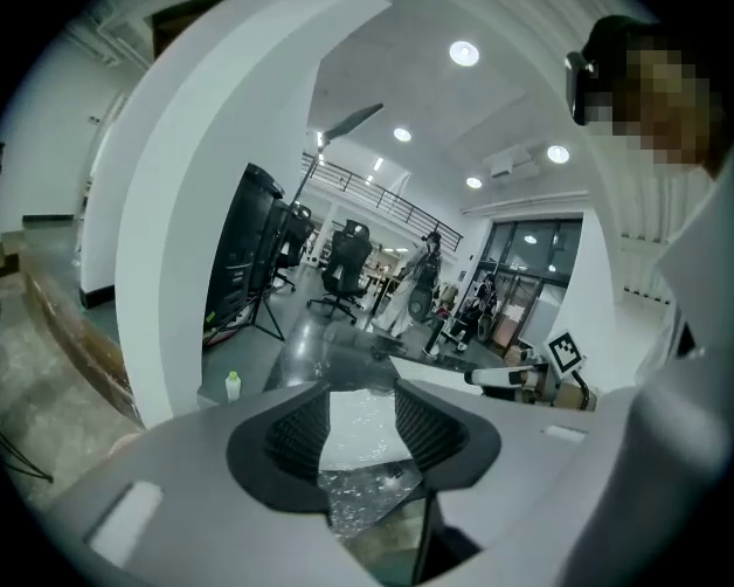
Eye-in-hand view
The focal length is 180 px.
The spot at pixel (330, 198) has a depth from the camera of 5.8 m.
Checking the spot at pixel (511, 201) against the spot at pixel (429, 173), the one with less depth is the spot at pixel (511, 201).
The spot at pixel (394, 204) has a depth from the camera of 6.4 m.
The spot at pixel (401, 248) lies at roughly 6.8 m from the camera.
Going straight from the spot at pixel (354, 154) to the spot at pixel (330, 198) covers 2.5 m.
The direct distance between the spot at pixel (394, 204) and the spot at pixel (401, 248) works out to 1.8 m.
In camera coordinates, the spot at pixel (354, 154) has a depth of 6.2 m.
A straight line from the spot at pixel (429, 173) to the spot at pixel (511, 201) would be 3.3 m long.
